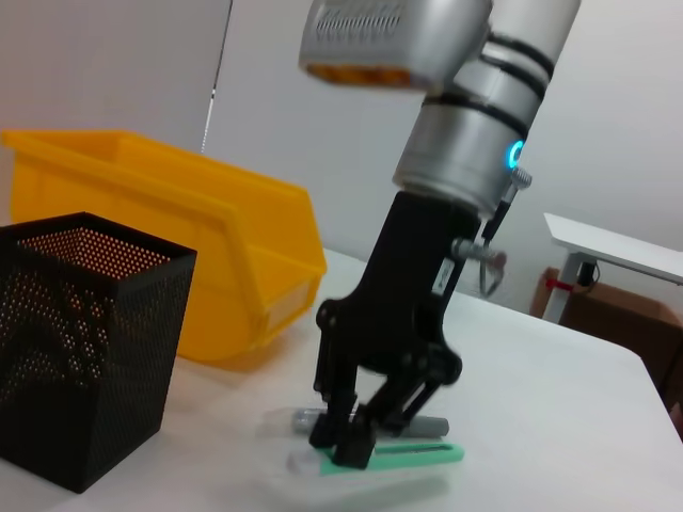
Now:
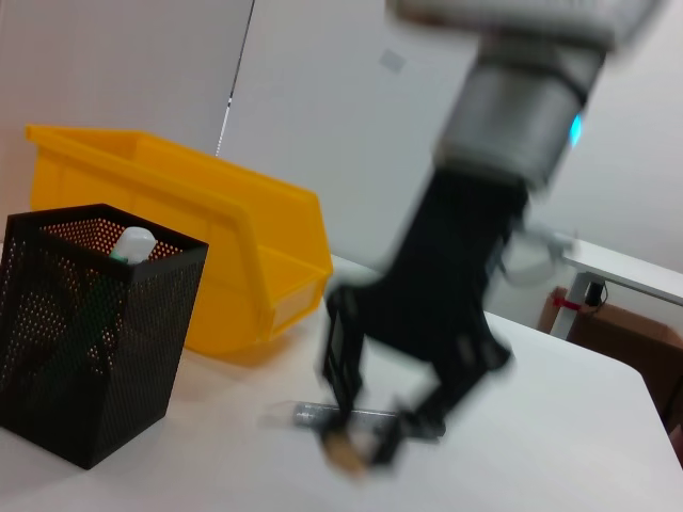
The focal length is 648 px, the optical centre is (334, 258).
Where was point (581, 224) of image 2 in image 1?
[571, 204]
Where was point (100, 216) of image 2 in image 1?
[82, 225]
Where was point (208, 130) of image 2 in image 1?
[192, 126]
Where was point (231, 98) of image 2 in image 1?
[214, 90]
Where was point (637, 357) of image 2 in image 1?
[633, 335]
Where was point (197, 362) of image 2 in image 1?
[192, 370]
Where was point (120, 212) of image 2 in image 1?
[103, 221]
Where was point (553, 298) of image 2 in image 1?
[545, 279]
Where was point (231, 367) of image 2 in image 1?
[225, 373]
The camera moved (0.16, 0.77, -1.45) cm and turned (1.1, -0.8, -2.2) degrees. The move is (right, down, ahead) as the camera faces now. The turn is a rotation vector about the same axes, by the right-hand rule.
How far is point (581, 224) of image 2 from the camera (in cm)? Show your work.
Same point in image 1: (571, 204)
Lens distortion: small
Without the rotation = (571, 204) rotated by (-1.1, 0.8, 2.2) degrees = (583, 226)
Parallax in x = 583 - 581 = 2 px, too small to triangulate
Depth by eye ≈ 253.7 cm
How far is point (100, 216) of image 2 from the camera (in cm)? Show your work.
Same point in image 1: (82, 225)
Lens distortion: small
Without the rotation = (82, 225) rotated by (-1.1, 0.8, 2.2) degrees = (94, 228)
Parallax in y = 228 - 216 = 12 px
Pixels from centre = 228 - 258 = -30 px
Depth = (focal length × move down - pixels from centre × move ahead) / parallax = (648 × 0.77 - (-30) × (-1.45)) / 12 = (498.96 - 43.5) / 12 = 455.46 / 12 = 38.0 cm
